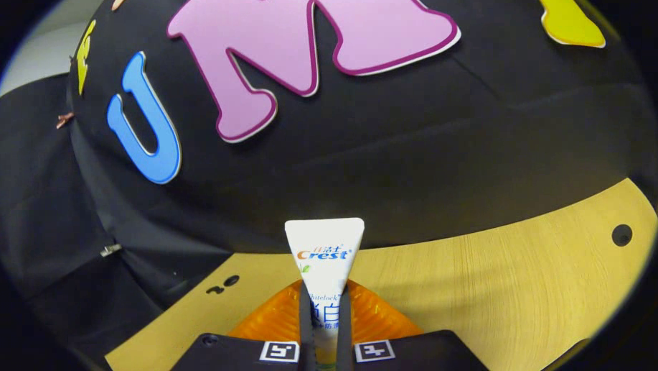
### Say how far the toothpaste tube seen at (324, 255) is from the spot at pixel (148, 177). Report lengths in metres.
~0.608 meters

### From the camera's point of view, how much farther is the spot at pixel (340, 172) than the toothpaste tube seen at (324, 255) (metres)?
~0.205 meters

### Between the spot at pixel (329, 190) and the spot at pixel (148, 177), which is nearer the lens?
the spot at pixel (329, 190)

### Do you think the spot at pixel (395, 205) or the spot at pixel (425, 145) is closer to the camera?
the spot at pixel (425, 145)

